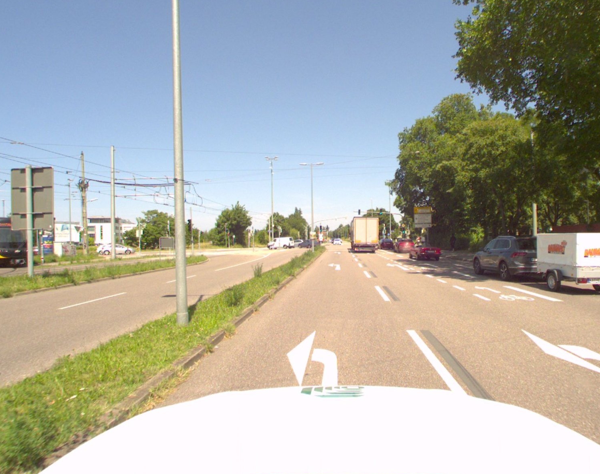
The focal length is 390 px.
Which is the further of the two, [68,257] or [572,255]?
[68,257]

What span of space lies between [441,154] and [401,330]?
109 ft

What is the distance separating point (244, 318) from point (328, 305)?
89.6 inches

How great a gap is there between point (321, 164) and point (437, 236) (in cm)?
1938

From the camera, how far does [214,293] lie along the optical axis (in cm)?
1162

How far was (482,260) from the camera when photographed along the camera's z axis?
1567 centimetres

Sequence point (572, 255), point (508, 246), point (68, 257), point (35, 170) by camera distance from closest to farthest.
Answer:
point (572, 255) → point (508, 246) → point (35, 170) → point (68, 257)

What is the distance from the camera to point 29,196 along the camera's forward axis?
52.0ft

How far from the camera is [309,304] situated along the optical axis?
29.7ft

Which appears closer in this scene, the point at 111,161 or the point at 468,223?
the point at 111,161

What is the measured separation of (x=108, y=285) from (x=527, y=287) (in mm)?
15099

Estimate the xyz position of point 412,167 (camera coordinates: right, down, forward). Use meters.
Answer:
(12.58, -7.58, 42.20)

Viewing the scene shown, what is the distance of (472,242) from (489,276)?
26.0 m

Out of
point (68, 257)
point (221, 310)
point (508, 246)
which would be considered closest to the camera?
point (221, 310)

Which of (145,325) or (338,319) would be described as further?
(338,319)

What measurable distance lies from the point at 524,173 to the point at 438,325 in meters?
23.6

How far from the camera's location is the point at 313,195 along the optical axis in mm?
38049

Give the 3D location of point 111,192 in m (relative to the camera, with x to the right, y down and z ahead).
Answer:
(-16.67, -3.90, 36.29)

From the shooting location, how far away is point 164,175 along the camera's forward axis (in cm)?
3595

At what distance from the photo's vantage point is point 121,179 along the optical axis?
36.2m

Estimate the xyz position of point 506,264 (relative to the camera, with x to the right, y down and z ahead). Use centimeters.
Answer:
(753, 101, 1361)

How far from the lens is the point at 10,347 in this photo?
6.43 meters

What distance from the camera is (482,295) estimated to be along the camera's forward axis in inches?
398
